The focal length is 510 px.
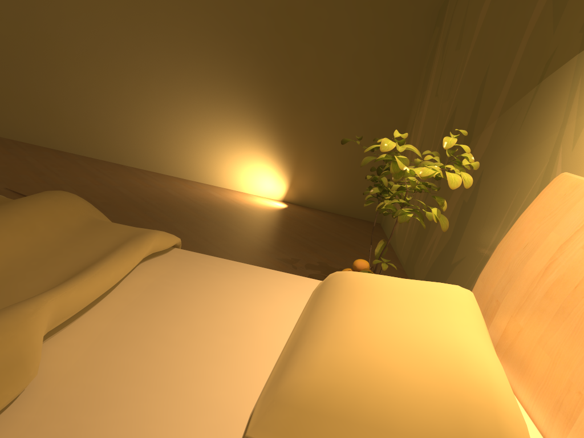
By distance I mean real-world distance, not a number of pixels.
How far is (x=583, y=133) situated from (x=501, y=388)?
1.04 m

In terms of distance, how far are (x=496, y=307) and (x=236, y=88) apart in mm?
3290

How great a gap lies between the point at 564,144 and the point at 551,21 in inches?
23.9

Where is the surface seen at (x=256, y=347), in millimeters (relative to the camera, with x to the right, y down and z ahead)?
(-80, 287, 1129)

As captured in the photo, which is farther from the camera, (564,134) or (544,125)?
(544,125)

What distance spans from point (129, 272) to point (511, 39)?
1.99 m

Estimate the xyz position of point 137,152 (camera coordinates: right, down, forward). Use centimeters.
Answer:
(-135, -58, 441)

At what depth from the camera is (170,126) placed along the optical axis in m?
4.34

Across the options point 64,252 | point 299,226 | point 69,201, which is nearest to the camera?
point 64,252

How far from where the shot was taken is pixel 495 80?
2402 millimetres

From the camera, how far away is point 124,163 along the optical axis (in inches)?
175

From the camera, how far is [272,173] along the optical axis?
14.4ft

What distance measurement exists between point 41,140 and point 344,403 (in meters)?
4.36

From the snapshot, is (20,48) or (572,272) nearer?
(572,272)

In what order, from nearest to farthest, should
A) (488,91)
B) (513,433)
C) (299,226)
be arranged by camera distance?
1. (513,433)
2. (488,91)
3. (299,226)

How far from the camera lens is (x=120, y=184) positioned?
377cm

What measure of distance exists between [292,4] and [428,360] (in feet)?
12.3

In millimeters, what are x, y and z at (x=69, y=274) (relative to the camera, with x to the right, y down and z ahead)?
(-516, 129, 1174)

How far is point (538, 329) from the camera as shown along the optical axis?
1.20 metres

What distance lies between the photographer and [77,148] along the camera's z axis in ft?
14.5

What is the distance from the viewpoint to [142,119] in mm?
4334

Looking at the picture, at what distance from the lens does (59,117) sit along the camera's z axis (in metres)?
4.36

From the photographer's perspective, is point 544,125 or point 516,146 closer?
point 544,125
